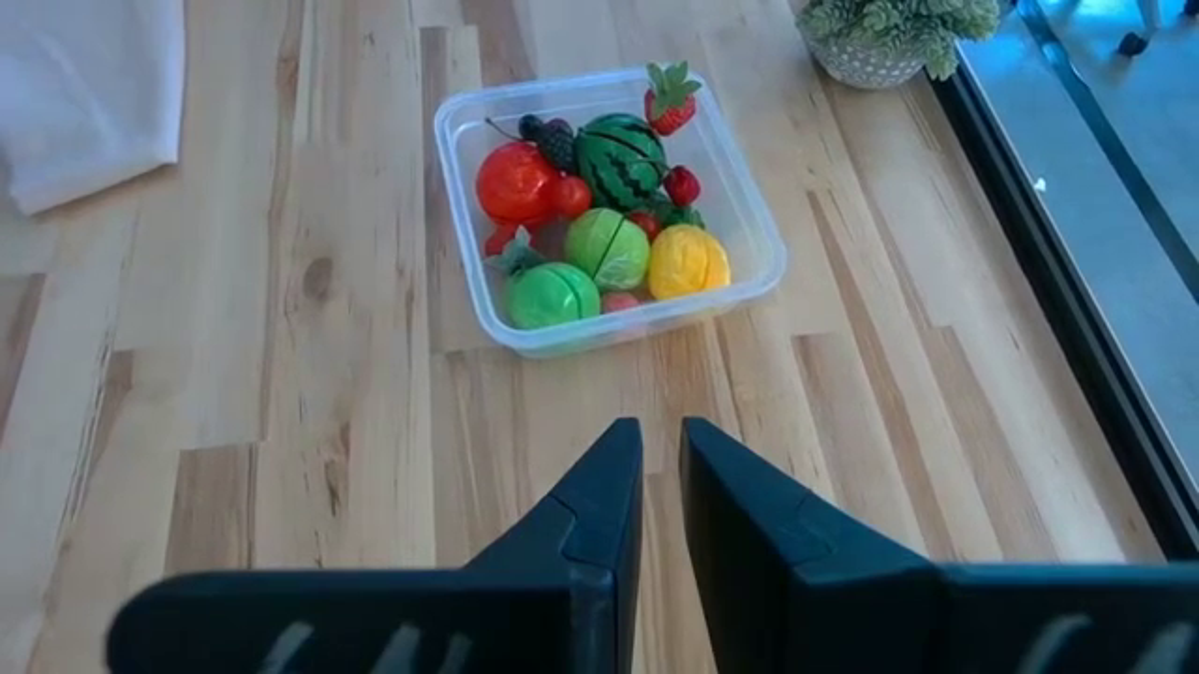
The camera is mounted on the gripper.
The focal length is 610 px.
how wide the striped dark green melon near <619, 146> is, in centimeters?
5.6

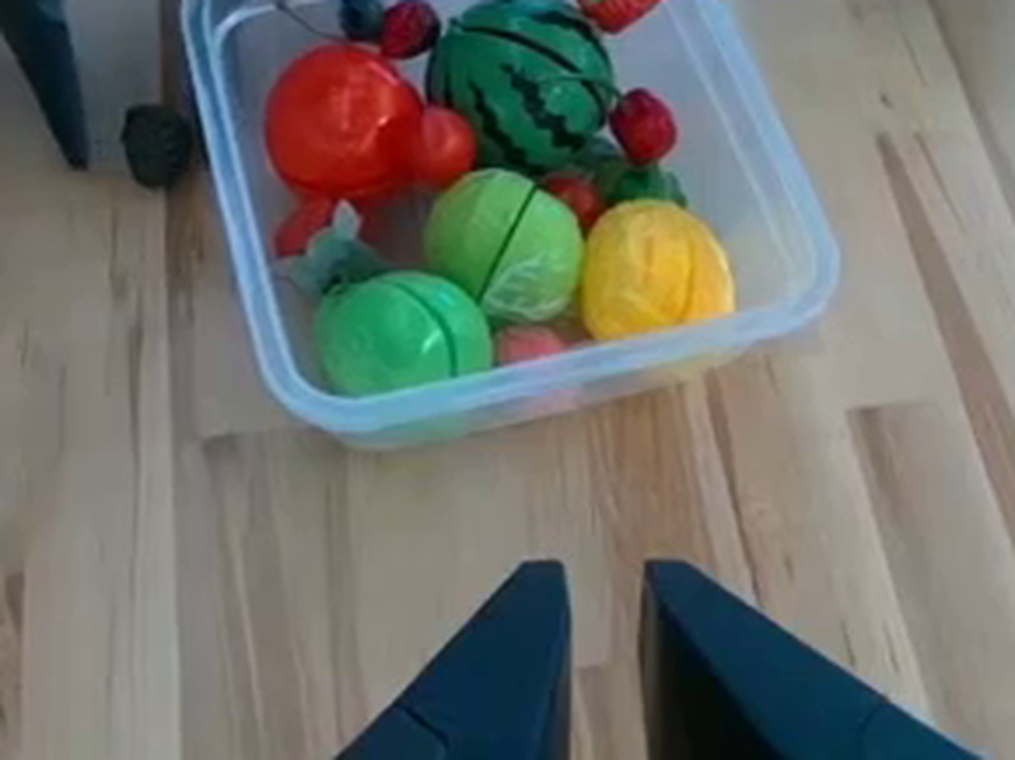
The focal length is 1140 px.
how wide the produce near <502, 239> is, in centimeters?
5.3

